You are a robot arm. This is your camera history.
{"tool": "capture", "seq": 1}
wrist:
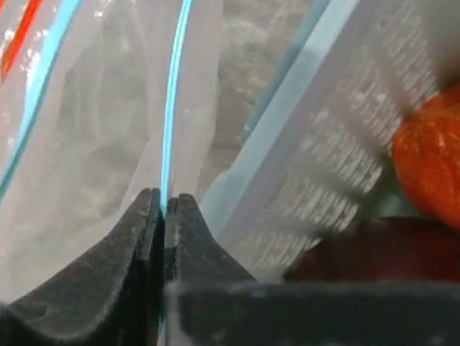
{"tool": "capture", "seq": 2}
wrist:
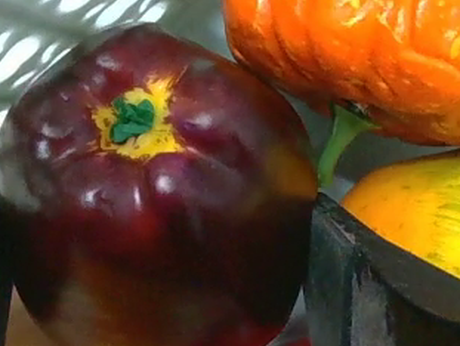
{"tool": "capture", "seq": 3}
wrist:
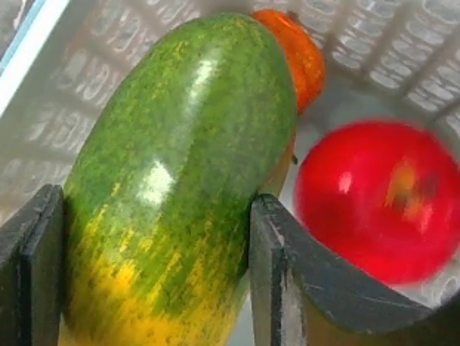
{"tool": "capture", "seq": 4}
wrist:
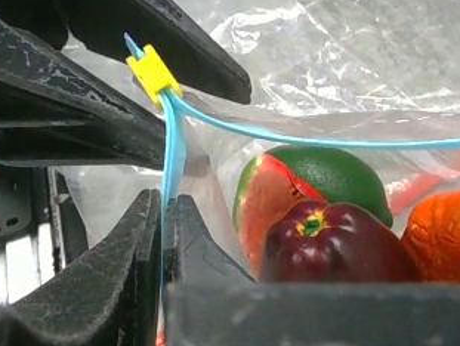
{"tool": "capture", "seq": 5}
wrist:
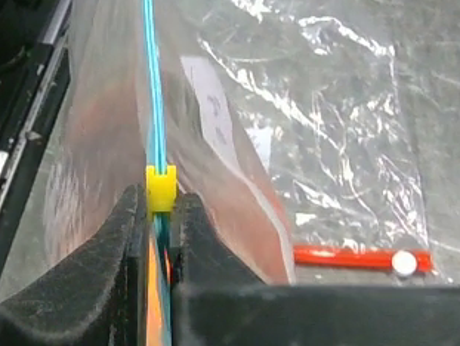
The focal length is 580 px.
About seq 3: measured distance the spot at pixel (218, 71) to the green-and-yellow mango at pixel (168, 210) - 35 mm.
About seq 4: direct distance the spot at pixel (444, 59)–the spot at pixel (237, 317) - 444 mm.
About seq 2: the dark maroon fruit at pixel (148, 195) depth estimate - 105 mm.
